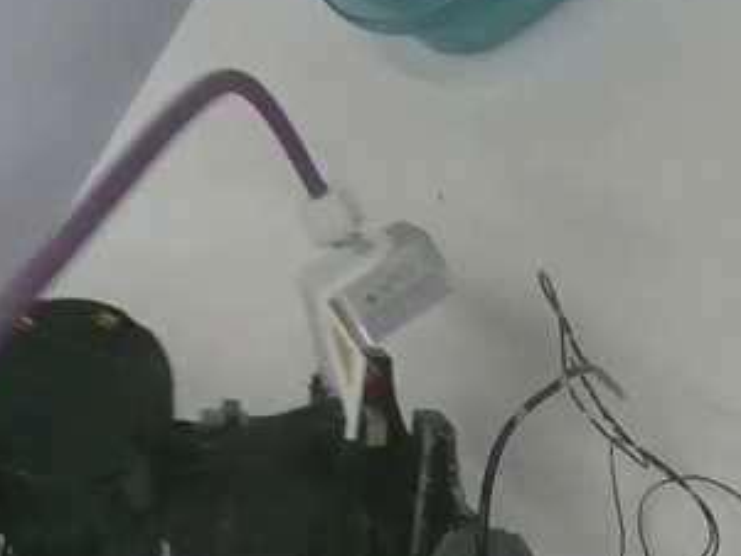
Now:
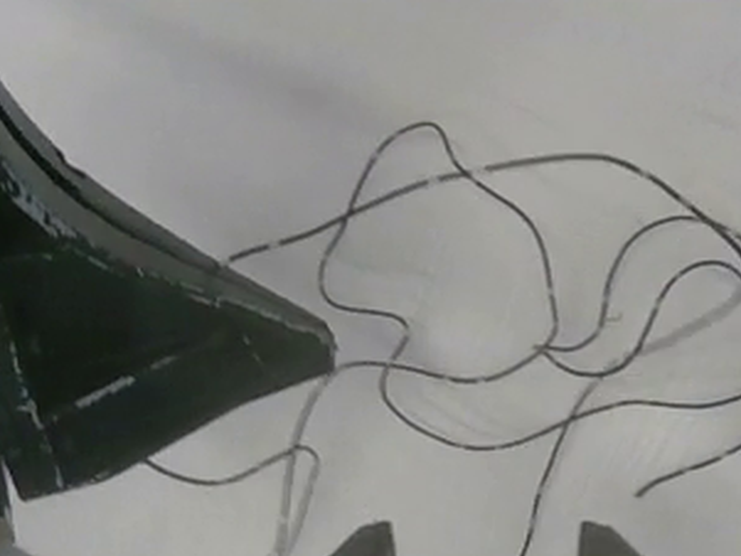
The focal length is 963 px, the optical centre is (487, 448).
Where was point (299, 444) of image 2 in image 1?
out of view
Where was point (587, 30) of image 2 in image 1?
out of view
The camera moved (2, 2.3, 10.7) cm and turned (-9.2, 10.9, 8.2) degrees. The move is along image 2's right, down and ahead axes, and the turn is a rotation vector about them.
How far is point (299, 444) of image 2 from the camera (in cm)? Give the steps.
Match in image 1: out of view, so can't triangulate
Depth ≈ 37.8 cm
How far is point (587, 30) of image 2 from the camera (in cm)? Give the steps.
Match in image 1: out of view, so can't triangulate
Depth ≈ 35.1 cm
